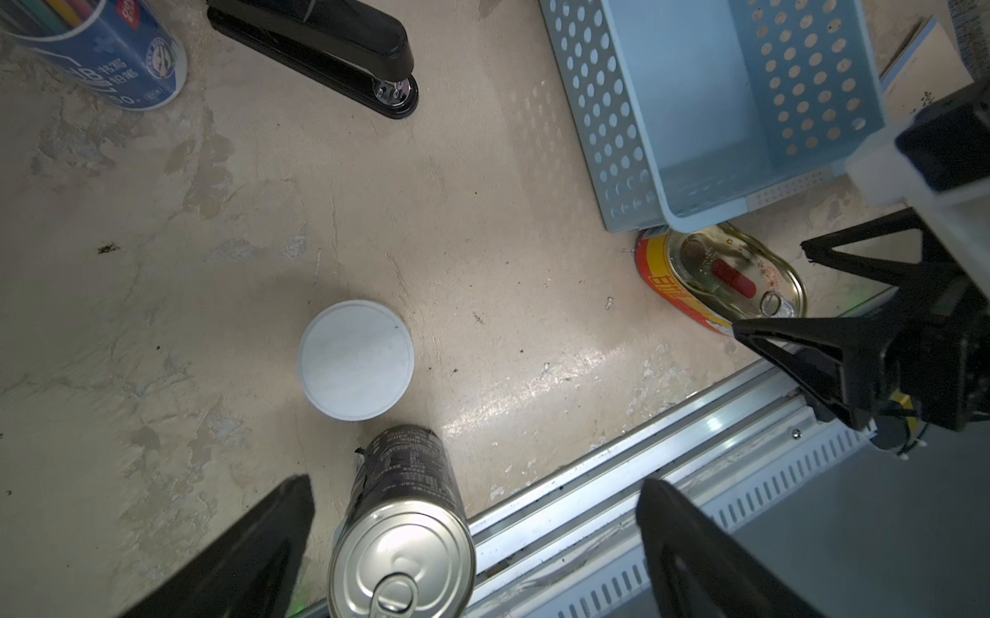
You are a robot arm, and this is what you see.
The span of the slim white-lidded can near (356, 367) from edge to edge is 64 mm.
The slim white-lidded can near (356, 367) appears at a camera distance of 198 mm.
